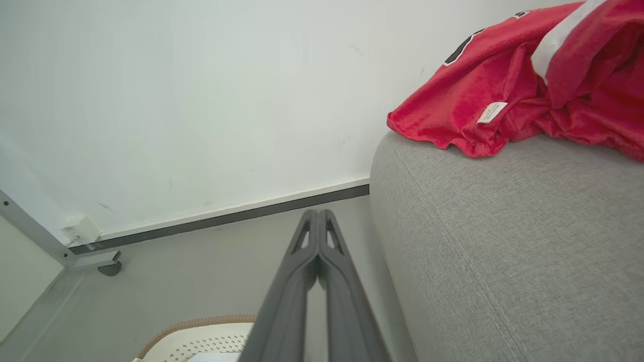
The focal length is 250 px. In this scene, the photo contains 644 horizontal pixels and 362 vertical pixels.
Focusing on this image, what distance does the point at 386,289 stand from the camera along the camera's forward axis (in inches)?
21.37

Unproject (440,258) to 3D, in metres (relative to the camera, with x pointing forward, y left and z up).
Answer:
(0.243, -0.118, -0.058)

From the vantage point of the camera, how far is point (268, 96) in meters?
0.626

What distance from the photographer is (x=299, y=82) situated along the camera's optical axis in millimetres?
608

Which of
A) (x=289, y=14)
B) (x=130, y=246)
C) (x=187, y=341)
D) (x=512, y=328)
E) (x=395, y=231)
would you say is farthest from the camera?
(x=130, y=246)

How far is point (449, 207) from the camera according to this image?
0.261m

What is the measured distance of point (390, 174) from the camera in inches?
14.77

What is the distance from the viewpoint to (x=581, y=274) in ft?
0.530

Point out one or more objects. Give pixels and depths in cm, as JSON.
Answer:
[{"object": "seat", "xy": [503, 241], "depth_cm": 20.7}, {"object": "clothing", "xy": [508, 96], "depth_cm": 25.7}]

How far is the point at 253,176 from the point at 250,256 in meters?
0.244

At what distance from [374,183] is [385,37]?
360mm

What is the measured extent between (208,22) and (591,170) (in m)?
0.688

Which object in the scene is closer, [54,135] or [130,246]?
[54,135]

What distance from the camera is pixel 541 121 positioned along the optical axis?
0.830ft

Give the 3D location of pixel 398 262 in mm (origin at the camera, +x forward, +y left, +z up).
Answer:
(335, -104, -84)

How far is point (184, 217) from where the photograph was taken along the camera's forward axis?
33.58 inches

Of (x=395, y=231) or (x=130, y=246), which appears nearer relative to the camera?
(x=395, y=231)

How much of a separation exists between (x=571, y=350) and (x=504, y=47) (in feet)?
0.931
